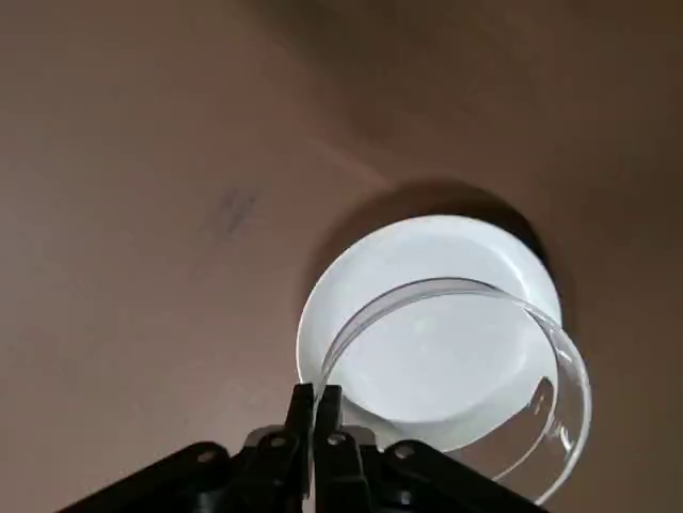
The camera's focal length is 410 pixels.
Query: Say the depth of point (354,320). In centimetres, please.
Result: 20.8
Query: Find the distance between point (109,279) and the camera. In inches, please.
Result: 10.6
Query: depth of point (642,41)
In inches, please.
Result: 9.9
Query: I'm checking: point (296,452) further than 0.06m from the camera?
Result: yes
